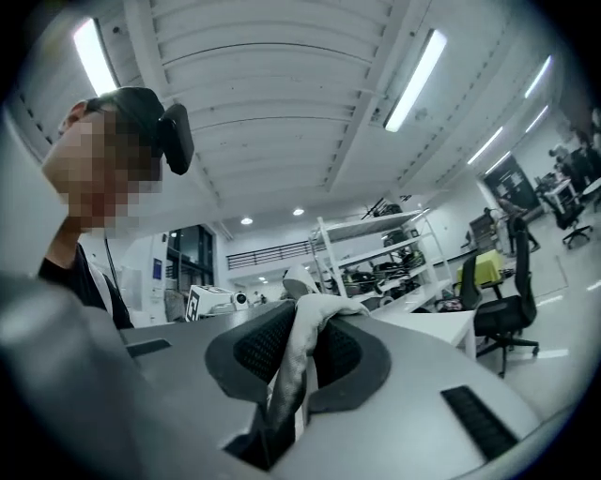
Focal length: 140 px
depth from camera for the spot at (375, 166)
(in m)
2.390 metres
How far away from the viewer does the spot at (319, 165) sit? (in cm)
213.3 centimetres
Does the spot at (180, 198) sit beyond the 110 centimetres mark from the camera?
Yes
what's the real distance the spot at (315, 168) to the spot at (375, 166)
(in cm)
122.9 centimetres
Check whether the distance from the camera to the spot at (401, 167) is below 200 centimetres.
No
